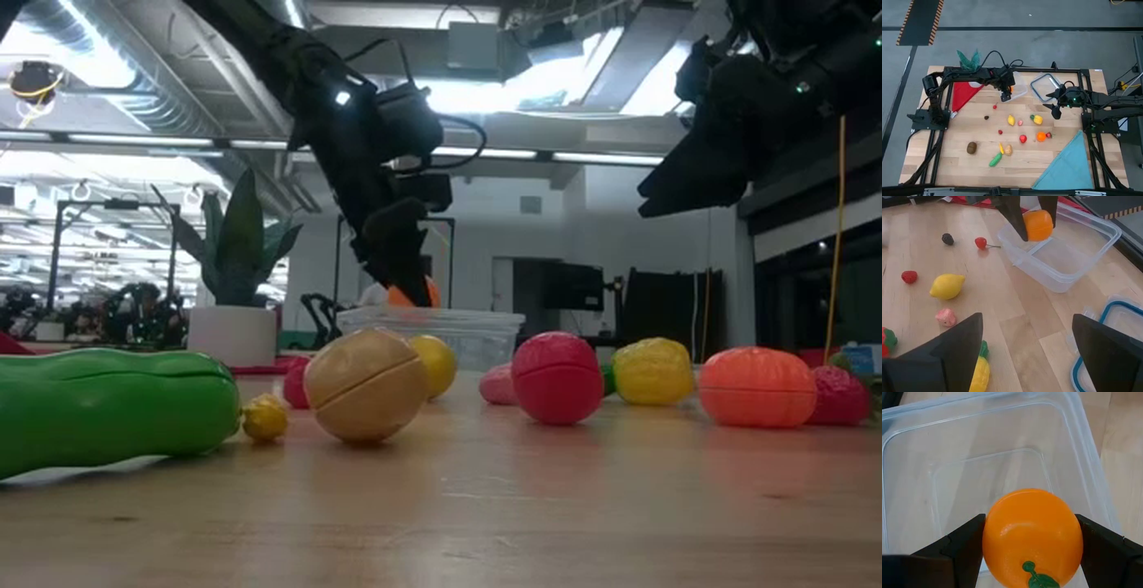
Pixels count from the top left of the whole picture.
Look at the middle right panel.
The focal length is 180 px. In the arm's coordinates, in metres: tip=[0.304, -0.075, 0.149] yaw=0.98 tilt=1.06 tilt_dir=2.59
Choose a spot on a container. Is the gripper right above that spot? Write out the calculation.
Container: pixel (1068, 251)
Going straight down, the gripper lands at: (1028, 386)
Error right in the image ≈ 0.099 m
Error up in the image ≈ 0.260 m
Image right, in the arm's axes = (cos(yaw), sin(yaw)) = (cos(0.98), sin(0.98)) = (0.557, 0.830)
Image up, in the arm's axes = (-sin(yaw), cos(yaw)) = (-0.830, 0.557)
Move = error right × image right + error up × image up = 0.099 × (0.557, 0.830) + 0.260 × (-0.830, 0.557) = (-0.161, 0.227) m
Goal = tip + move = (0.304, -0.075) + (-0.161, 0.227) = (0.143, 0.152) m
Length of the move = √((-0.161)² + 0.227²) = 0.278 m
Lined up (within 0.02 m)? 0.278 ≥ 0.02, so no
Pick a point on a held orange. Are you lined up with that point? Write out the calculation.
Held orange: pixel (1037, 224)
Going straight down, the gripper lands at: (1028, 386)
Error right in the image ≈ 0.024 m
Error up in the image ≈ 0.208 m
Image right, in the arm's axes = (cos(yaw), sin(yaw)) = (cos(0.98), sin(0.98)) = (0.557, 0.830)
Image up, in the arm's axes = (-sin(yaw), cos(yaw)) = (-0.830, 0.557)
Move = error right × image right + error up × image up = 0.024 × (0.557, 0.830) + 0.208 × (-0.830, 0.557) = (-0.159, 0.136) m
Goal = tip + move = (0.304, -0.075) + (-0.159, 0.136) = (0.145, 0.061) m
Length of the move = √((-0.159)² + 0.136²) = 0.209 m
Lined up (within 0.02 m)? 0.209 ≥ 0.02, so no
